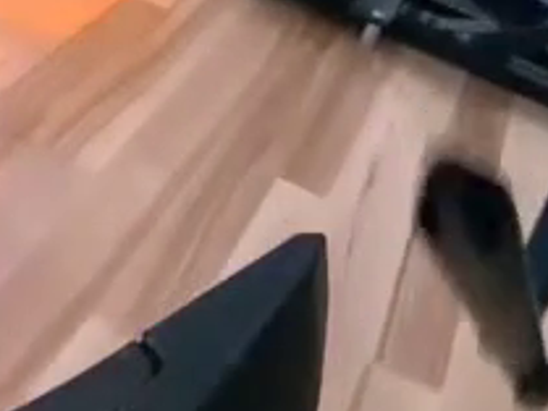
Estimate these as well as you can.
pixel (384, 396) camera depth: 17.4 inches
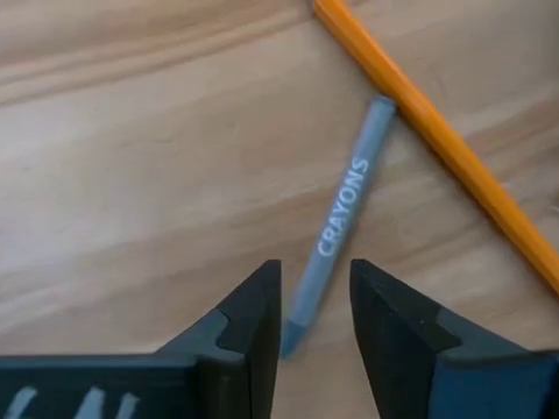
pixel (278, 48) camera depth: 4.7 inches
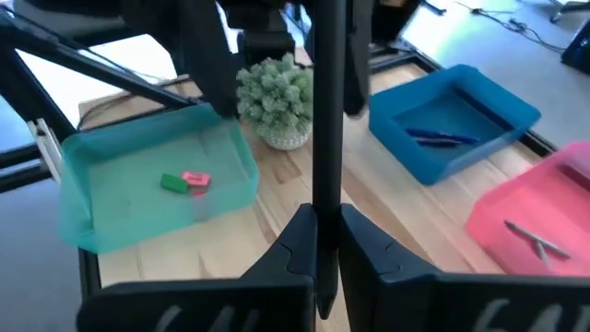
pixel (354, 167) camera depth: 20.1 inches
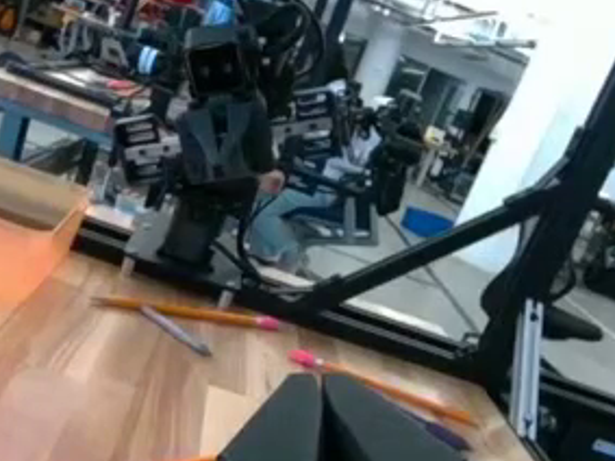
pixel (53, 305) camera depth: 22.9 inches
